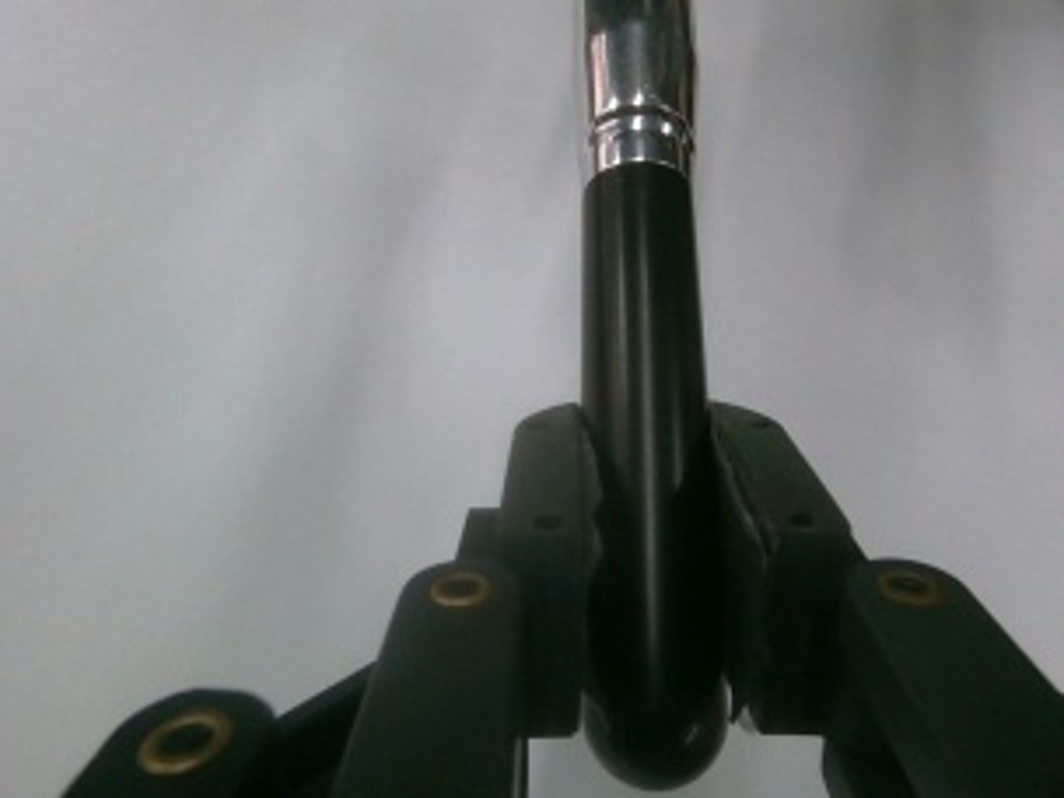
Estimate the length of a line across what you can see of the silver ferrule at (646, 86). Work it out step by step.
True size ≈ 1.7 cm
Endpoints: (589, 89), (694, 85)
Size in the image = √((694 - 589)² + (89 - 85)²) = 105 px
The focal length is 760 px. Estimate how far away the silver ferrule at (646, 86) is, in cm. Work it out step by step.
Depth = focal length · true size / size in the image = 760 · 1.7 / 105 = 12.3 cm
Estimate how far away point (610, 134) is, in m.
0.111
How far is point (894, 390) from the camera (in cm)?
21.2
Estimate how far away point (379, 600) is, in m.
0.163
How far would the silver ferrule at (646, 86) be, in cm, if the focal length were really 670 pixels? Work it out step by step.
Depth = focal length · true size / size in the image = 670 · 1.7 / 105 = 10.8 cm
